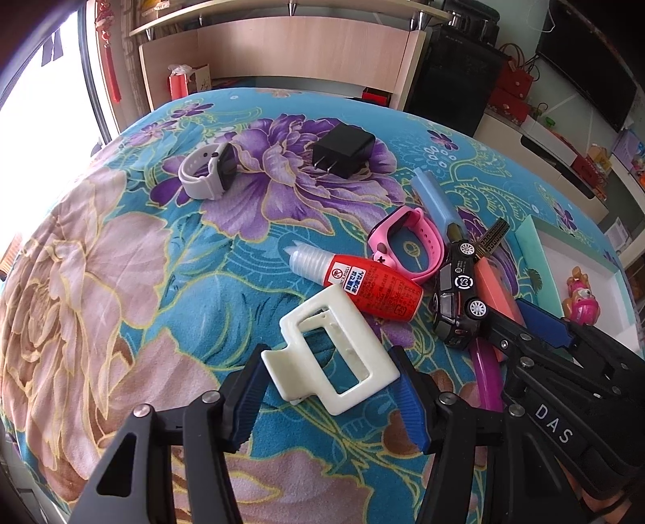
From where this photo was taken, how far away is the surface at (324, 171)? 20.5 cm
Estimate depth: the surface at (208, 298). 12.9 cm
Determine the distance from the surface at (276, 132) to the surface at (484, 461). 33.7 cm
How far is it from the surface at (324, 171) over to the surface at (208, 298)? 14.8 cm
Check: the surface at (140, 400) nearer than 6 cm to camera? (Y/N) N
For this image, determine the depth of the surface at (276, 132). 23.0 cm
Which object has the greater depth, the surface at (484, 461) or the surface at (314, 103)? the surface at (314, 103)
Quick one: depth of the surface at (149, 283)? 12.8 cm
